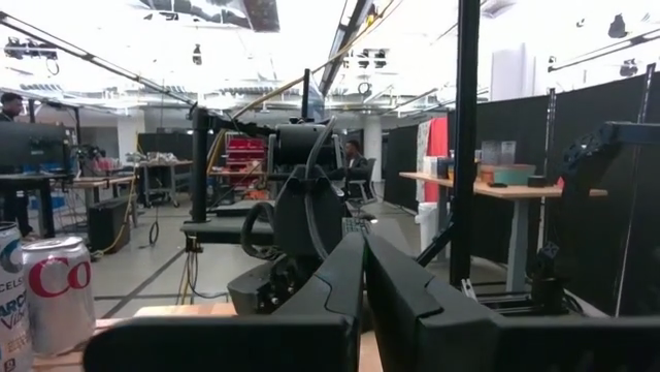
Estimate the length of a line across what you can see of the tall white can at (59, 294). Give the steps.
Actual span ~ 12.7 cm
Edge pixels: (54, 239), (65, 350)
Span in pixels = sqrt((65 - 54)**2 + (350 - 239)**2) = 112 px
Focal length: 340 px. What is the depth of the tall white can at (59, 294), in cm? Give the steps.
Depth = focal length * actual span / span in pixels = 340 * 12.7 / 112 = 38.6 cm
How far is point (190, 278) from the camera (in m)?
1.297
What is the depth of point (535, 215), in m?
2.714
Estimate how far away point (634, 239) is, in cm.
219.6
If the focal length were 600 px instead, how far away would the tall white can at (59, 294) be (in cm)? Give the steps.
Depth = focal length * actual span / span in pixels = 600 * 12.7 / 112 = 68.0 cm
